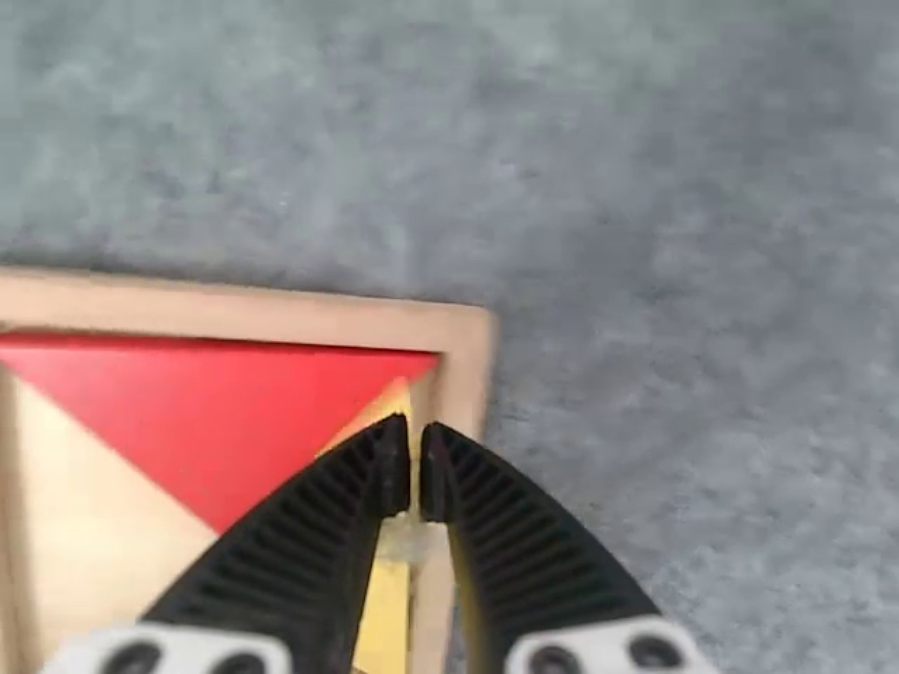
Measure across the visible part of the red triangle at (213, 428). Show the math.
True span ≈ 4.6 cm
Edges: (209, 525), (218, 341)
Apparent span = √((218 - 209)² + (525 - 341)²) = 184 px
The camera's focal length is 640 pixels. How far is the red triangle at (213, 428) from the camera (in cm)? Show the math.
Depth = focal length × true span / apparent span = 640 × 4.6 / 184 = 16.0 cm
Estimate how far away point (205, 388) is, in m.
0.145
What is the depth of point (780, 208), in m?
0.168
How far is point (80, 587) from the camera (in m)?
0.164
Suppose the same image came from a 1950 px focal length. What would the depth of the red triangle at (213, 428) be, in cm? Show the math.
Depth = focal length × true span / apparent span = 1950 × 4.6 / 184 = 48.8 cm
